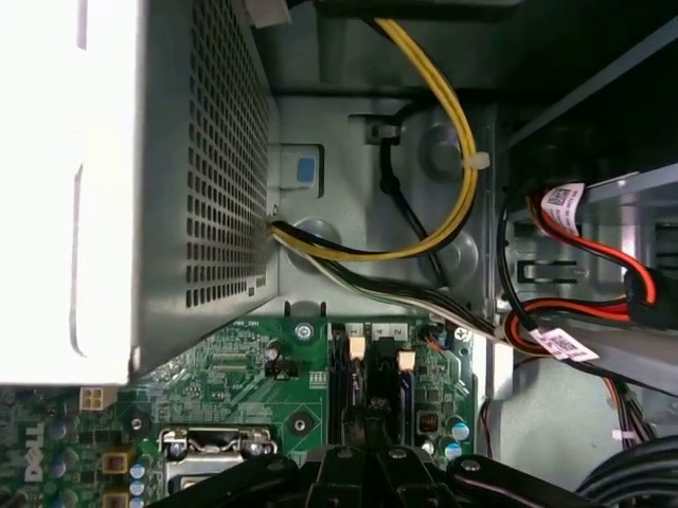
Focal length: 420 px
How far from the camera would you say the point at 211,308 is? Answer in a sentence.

Judging by eye, the point at 211,308 is 88mm from the camera.

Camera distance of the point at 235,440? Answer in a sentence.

From the lens, the point at 235,440 is about 191mm away.

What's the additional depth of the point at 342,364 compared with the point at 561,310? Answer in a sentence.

The point at 342,364 sits deeper in the scene than the point at 561,310, by 38mm.

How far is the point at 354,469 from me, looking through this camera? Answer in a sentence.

Seen from the camera, the point at 354,469 lies at a depth of 96mm.

